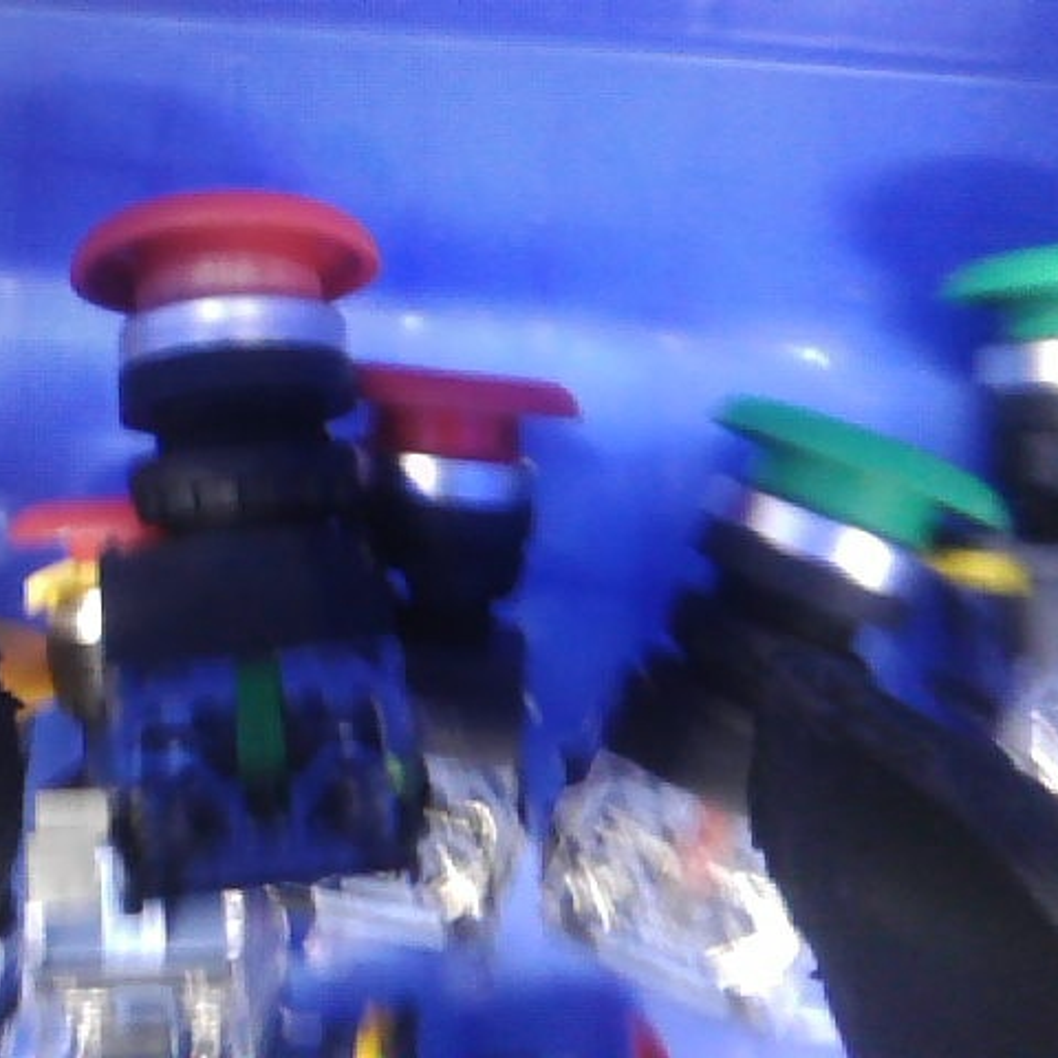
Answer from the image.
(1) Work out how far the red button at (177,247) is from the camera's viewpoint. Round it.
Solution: 0.13 metres.
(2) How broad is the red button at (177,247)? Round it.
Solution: 0.01 metres.
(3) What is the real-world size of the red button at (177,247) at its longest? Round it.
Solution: 0.04 metres.
